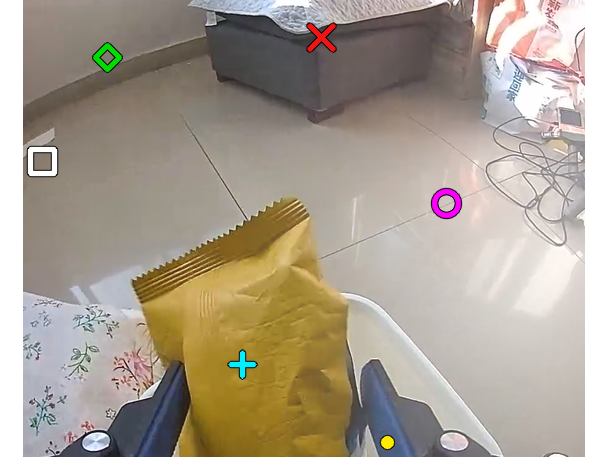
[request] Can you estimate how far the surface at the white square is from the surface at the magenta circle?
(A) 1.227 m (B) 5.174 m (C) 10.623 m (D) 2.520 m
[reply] (A)
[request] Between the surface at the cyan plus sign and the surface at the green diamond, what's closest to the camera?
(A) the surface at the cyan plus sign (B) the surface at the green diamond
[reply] (A)
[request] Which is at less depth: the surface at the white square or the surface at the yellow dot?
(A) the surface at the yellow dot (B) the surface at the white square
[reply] (A)
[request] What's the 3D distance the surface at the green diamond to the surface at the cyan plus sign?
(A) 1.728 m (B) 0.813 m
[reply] (A)
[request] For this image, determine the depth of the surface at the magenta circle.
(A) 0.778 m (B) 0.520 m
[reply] (A)
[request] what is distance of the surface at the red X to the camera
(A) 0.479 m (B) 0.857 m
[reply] (B)
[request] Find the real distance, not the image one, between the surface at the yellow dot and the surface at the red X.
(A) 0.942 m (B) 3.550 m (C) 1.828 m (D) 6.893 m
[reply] (A)
